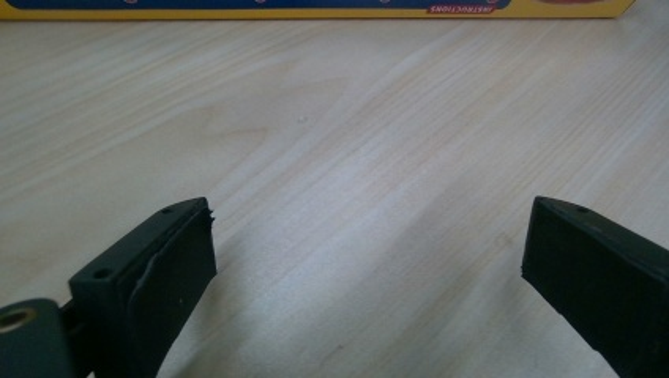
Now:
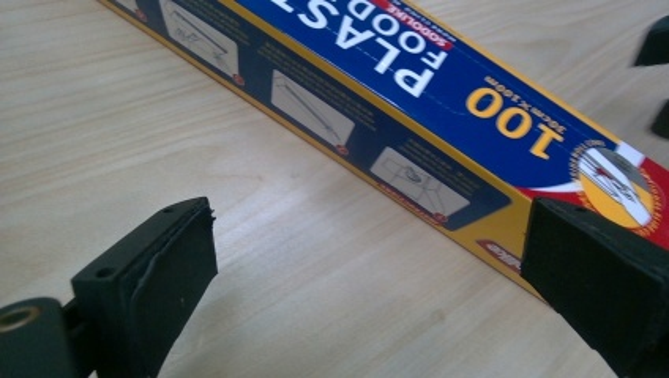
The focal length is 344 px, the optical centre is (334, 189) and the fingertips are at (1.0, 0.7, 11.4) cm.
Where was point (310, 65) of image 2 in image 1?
out of view
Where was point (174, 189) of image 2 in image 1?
[173, 157]
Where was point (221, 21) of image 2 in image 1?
out of view
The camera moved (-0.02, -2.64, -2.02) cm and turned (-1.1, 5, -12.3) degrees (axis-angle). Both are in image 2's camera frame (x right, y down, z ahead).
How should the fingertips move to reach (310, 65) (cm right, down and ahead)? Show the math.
In image 1: out of view, so can't triangulate
Depth: about 11.9 cm
Right of the camera = (x - centre x) * depth / focal length = (310 - 334) * 11.9 / 344 = -0.8 cm
Down from the camera = (y - centre y) * depth / focal length = (65 - 189) * 11.9 / 344 = -4.3 cm
Offset = (right, down, depth) - fingertips = (-0.8, -4.3, 11.9) - (1.0, 0.7, 11.4) = (-1.8, -5.0, 0.5) cm
Between the fingers? no
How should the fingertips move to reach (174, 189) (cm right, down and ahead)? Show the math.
In image 1: (173, 157)
Lens distortion: small
Corrected for the turn = (173, 157) rotated by (1.1, -5, 12.3) degrees = (146, 110)
Shift in y = 110 - 189 = -79 px
Pixels from centre = 110 - 189 = -79 px
Depth = (focal length * move down - pixels from centre * move ahead) / shift = (344 * (-2.64) - (-79) * (-2.02)) / (-79) = (-908.16 - 159.58) / (-79) = -1067.74 / (-79) = 13.5 cm
Right of the camera = (x - centre x) * depth / focal length = (174 - 334) * 13.5 / 344 = -6.3 cm
Down from the camera = (y - centre y) * depth / focal length = (189 - 189) * 13.5 / 344 = 0.0 cm
Offset = (right, down, depth) - fingertips = (-6.3, 0.0, 13.5) - (1.0, 0.7, 11.4) = (-7.3, -0.7, 2.1) cm
Between the fingers? no
